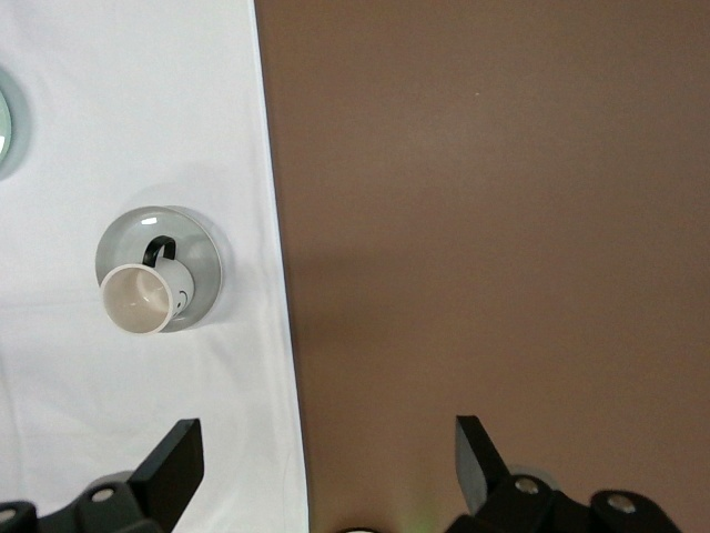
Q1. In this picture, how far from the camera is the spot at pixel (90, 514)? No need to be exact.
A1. 10 centimetres

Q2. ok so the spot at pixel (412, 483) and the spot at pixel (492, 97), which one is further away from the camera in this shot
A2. the spot at pixel (412, 483)

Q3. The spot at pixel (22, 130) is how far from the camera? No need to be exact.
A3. 60 centimetres

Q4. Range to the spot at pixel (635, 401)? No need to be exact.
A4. 63 centimetres

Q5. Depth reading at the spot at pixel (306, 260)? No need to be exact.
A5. 62 centimetres

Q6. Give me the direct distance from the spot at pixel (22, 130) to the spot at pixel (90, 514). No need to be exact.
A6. 70 centimetres

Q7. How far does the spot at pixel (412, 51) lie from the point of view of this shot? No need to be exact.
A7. 56 centimetres

